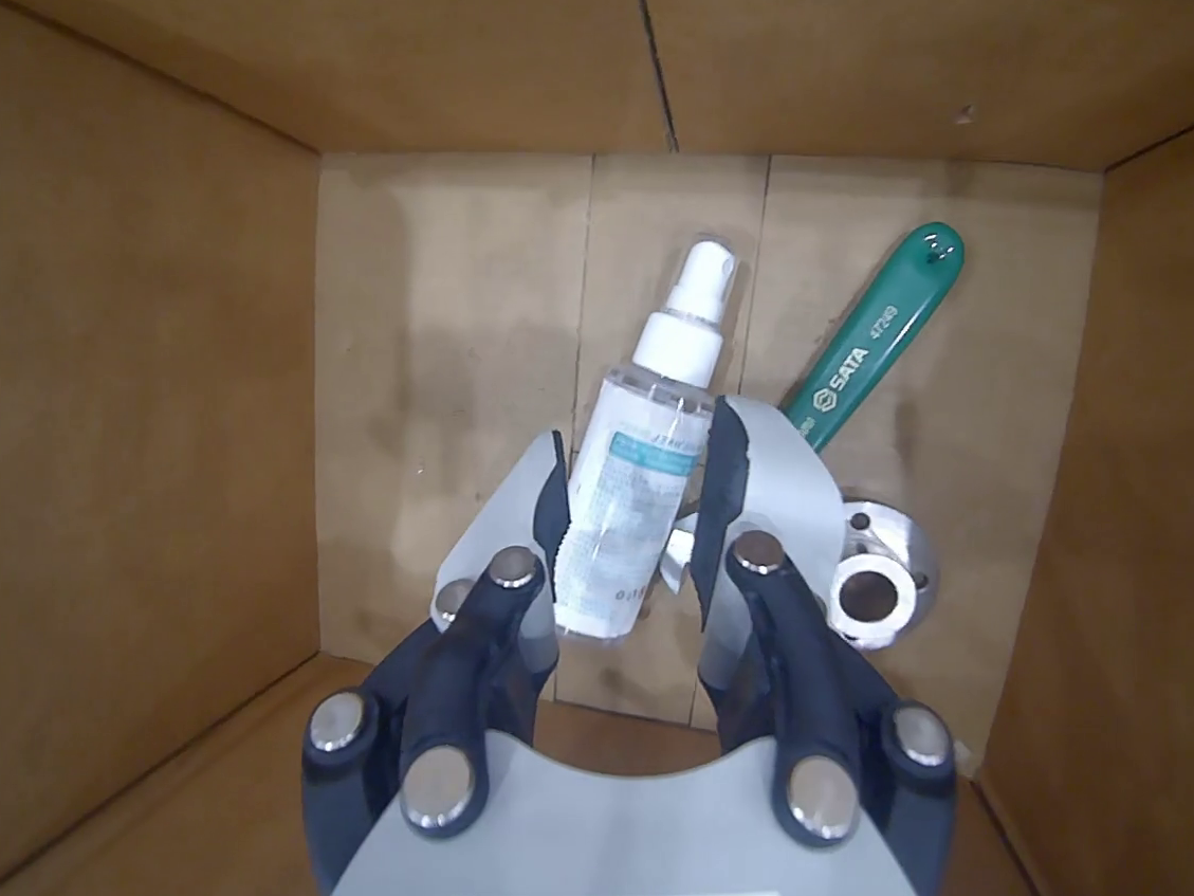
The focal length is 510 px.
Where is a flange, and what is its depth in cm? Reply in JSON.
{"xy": [876, 582], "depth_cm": 16.5}
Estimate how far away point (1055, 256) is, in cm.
15.7
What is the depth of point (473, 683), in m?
0.07
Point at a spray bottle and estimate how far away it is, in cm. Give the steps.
Position in the image: (675, 336)
Edges: (575, 635), (715, 240)
Size in pixels = sqrt((715 - 575)**2 + (635 - 240)**2) = 419 px
True size ~ 13.4 cm
Distance from the camera = focal length * true size / size in pixels = 510 * 13.4 / 419 = 16.3 cm
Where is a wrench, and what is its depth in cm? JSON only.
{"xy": [876, 336], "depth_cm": 16.3}
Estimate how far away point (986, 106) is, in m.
0.12
